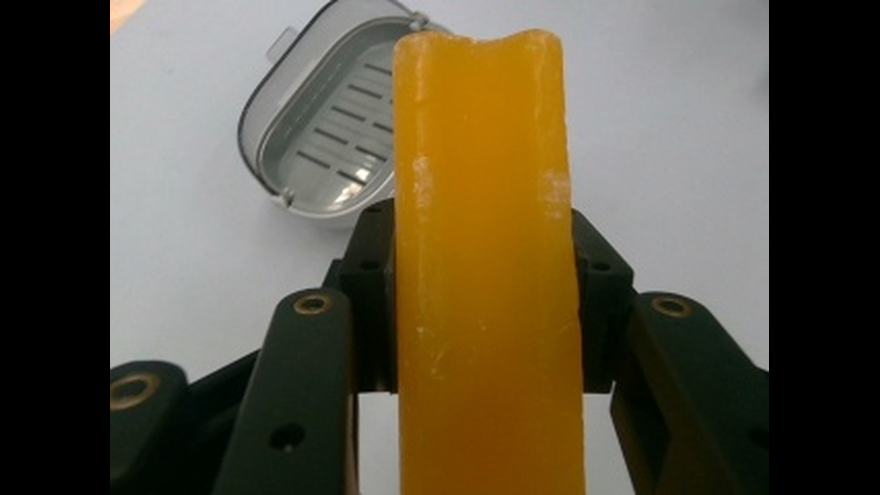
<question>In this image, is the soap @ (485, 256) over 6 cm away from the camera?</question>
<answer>yes</answer>
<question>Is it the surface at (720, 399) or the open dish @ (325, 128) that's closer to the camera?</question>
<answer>the surface at (720, 399)</answer>
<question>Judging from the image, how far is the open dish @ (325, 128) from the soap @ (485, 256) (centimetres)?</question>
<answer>about 19.0 cm</answer>
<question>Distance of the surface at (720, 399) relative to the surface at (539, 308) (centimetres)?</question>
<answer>about 3.1 cm</answer>
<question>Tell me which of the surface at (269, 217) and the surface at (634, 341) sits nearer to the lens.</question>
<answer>the surface at (634, 341)</answer>
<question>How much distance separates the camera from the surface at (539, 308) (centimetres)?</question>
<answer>about 7.9 cm</answer>
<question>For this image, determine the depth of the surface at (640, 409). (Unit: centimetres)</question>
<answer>about 7.5 cm</answer>
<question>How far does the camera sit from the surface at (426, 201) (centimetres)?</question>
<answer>about 8.2 cm</answer>
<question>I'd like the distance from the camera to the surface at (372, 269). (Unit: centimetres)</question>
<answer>about 8.4 cm</answer>
